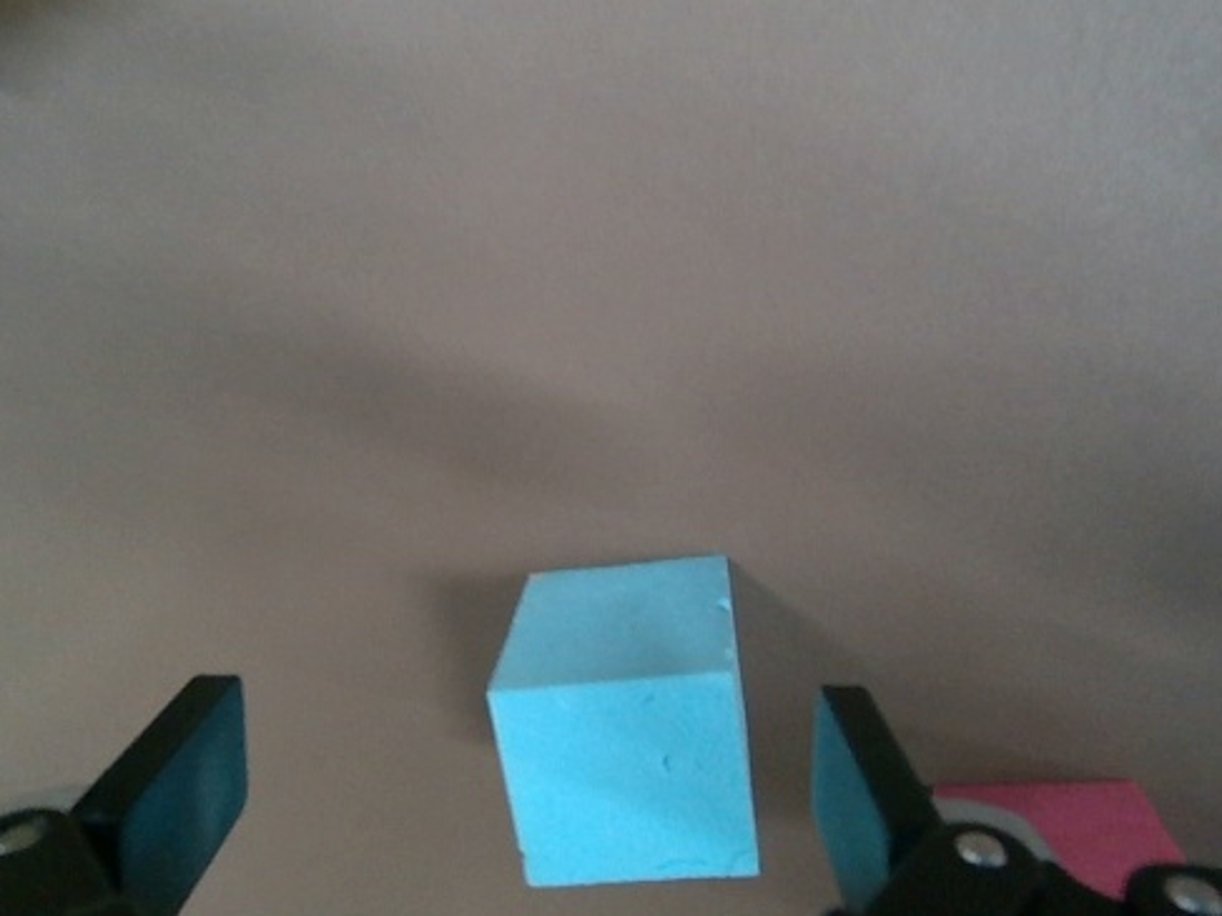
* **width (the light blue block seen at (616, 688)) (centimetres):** 5.9
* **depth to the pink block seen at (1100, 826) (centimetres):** 27.4
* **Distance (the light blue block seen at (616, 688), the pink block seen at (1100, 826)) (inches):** 6.2
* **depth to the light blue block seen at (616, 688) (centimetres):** 22.7
